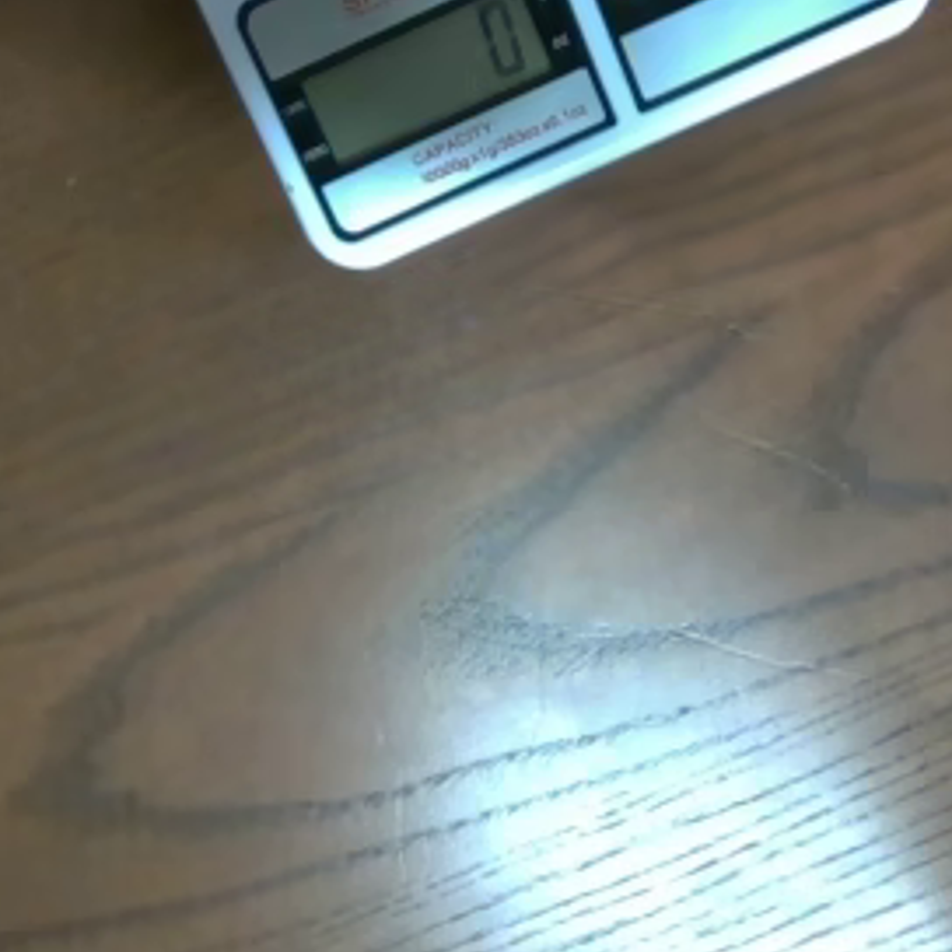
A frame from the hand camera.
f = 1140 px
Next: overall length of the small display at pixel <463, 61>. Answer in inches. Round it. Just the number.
2
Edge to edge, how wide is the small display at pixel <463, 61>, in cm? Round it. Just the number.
2
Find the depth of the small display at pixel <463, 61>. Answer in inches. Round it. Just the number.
10
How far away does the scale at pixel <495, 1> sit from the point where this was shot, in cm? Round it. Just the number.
24
